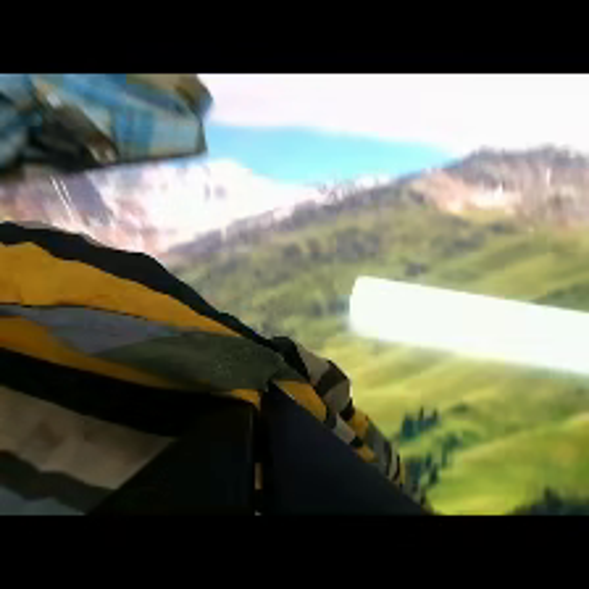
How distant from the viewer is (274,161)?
64.9 cm

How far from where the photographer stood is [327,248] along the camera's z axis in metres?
0.602

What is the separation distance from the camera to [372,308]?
572 millimetres

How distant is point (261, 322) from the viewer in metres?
0.584

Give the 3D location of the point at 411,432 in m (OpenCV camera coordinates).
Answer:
(0.136, 0.092, 0.526)

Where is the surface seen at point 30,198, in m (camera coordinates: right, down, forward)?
(-0.257, -0.147, 0.689)

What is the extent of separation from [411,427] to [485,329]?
0.371ft

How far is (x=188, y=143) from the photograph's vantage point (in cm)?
67.0

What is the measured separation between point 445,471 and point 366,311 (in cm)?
16.0

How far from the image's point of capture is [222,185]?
0.650 meters

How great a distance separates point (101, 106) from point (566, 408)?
57.7cm

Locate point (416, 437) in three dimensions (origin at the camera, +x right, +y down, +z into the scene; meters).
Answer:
(0.140, 0.096, 0.524)

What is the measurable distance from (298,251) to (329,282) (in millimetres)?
48

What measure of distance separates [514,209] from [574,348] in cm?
14.6

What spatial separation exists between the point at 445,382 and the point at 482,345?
0.158 feet

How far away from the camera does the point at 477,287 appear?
56.2cm

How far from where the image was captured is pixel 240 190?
64.3 centimetres

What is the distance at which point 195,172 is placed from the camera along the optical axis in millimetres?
662
